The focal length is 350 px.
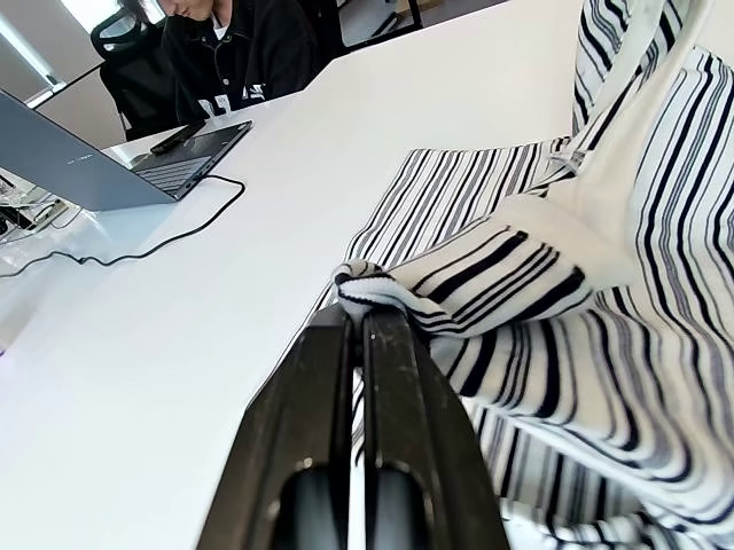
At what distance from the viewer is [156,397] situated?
308 mm

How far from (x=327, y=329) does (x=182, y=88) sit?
114.0 cm

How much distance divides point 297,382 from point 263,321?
27.1 centimetres

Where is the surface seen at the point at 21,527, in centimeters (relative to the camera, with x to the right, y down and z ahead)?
(-28.2, 18.8, 27.0)

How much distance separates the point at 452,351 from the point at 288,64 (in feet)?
3.221

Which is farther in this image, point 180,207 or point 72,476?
point 180,207

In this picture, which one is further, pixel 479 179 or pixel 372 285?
pixel 479 179

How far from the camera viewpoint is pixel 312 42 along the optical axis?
0.862 metres

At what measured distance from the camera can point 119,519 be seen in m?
0.242

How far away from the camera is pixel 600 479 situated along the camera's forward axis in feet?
0.452

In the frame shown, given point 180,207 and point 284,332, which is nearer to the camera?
point 284,332

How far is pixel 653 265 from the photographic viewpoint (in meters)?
0.183

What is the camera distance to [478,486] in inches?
2.01

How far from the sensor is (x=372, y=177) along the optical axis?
40.9cm

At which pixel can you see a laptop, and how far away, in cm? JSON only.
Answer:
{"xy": [102, 156], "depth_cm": 50.1}

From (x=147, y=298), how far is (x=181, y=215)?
180mm

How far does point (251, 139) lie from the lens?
26.54 inches

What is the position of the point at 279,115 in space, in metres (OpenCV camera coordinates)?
(-0.187, -0.370, 0.717)
